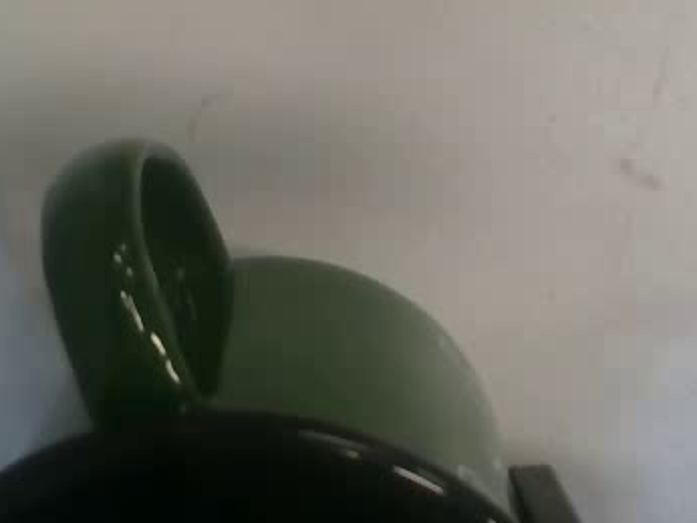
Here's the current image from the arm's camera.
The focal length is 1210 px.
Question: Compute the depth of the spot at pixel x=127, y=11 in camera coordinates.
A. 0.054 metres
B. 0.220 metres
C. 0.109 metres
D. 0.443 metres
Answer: B

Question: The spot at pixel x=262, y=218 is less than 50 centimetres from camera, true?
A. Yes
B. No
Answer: A

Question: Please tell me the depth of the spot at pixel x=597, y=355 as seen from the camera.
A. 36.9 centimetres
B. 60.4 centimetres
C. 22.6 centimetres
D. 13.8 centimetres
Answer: C

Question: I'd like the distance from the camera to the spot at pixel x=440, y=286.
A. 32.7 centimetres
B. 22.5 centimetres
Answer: B

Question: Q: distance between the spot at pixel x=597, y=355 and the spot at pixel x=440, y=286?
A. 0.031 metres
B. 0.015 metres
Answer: A

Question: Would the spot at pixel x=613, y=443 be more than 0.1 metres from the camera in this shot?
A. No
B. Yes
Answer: B

